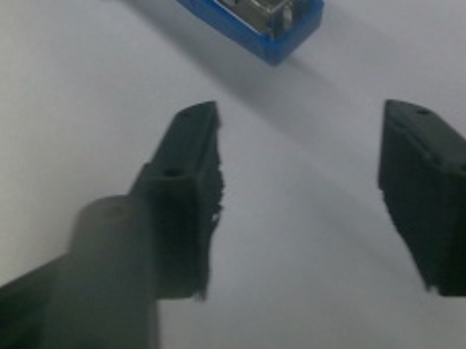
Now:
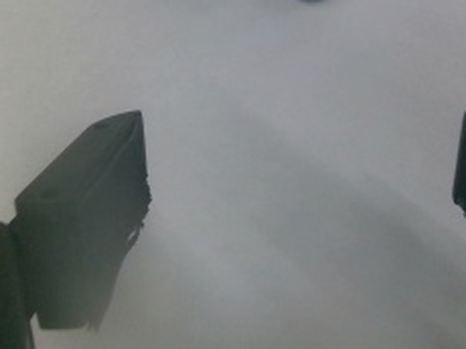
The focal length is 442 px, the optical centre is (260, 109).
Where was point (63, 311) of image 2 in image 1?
on the gripper
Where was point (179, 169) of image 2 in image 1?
out of view
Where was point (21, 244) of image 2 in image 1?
on the gripper
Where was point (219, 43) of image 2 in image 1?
[14, 39]
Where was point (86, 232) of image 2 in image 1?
on the gripper
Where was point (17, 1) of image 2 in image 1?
out of view
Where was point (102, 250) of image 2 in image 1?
on the gripper
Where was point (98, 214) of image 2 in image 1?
on the gripper
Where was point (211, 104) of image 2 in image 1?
out of view
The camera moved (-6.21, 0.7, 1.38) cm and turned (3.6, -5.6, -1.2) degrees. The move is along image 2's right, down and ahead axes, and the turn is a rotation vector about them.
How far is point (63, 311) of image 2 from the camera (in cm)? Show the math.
Match in image 1: it moves with the camera, so can't triangulate
Estimated depth: about 6.5 cm
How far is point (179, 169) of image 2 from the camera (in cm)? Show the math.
Match in image 1: out of view, so can't triangulate
Estimated depth: about 14.2 cm
